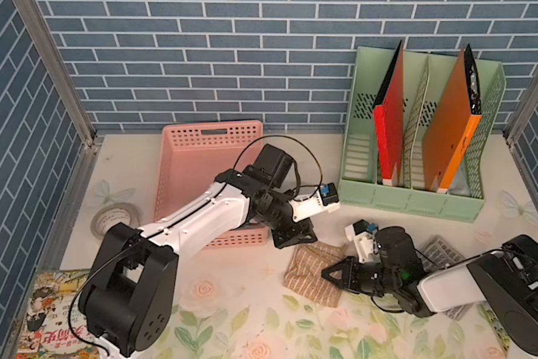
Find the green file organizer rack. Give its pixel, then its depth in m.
(425, 76), 1.051 m
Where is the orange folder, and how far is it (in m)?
(449, 130), 0.881 m
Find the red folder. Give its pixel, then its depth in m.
(388, 106), 0.888 m
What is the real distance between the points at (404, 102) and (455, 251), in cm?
38.8
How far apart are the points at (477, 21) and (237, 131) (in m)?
0.624
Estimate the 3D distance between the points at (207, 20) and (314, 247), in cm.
56.4
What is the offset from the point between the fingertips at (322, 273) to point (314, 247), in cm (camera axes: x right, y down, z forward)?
-1.3, -4.9, 3.4
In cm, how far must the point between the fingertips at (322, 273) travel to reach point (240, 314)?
19.0
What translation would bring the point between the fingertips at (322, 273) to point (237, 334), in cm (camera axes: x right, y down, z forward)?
-17.4, 10.3, -7.6
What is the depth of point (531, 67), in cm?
111.7
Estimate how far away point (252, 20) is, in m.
1.007
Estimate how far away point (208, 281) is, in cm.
95.4
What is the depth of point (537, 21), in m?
1.015
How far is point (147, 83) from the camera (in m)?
1.138
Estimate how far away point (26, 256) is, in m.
0.988
